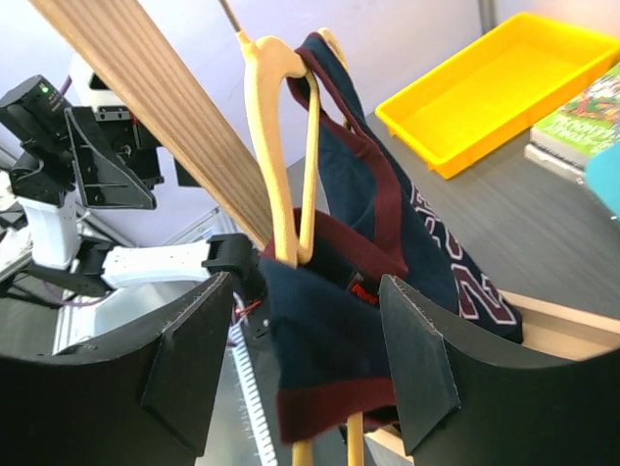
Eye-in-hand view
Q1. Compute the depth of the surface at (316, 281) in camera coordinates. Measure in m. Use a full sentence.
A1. The surface at (316, 281) appears at a camera distance of 0.147 meters.

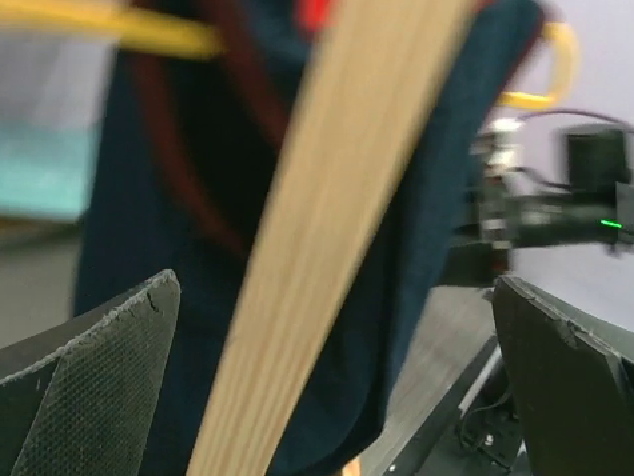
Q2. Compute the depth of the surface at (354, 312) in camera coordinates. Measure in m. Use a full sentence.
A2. The surface at (354, 312) appears at a camera distance of 0.371 meters.

